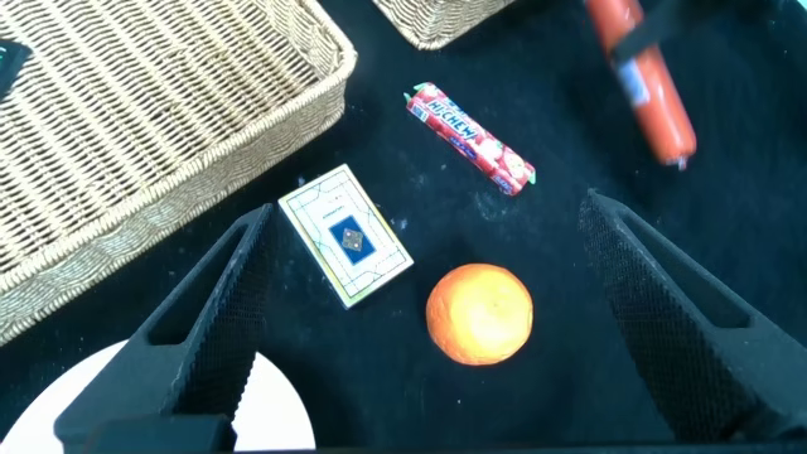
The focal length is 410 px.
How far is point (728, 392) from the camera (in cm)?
6.8
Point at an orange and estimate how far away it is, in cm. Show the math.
Position in the image: (481, 302)
Edges: (426, 314), (532, 314)
Apparent size = 532 - 426 = 106 px
Physical size ≈ 7.1 cm
Distance from the camera = focal length * physical size / apparent size = 410 * 7.1 / 106 = 27.5 cm
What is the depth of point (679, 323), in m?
0.080
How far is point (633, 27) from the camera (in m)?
0.279
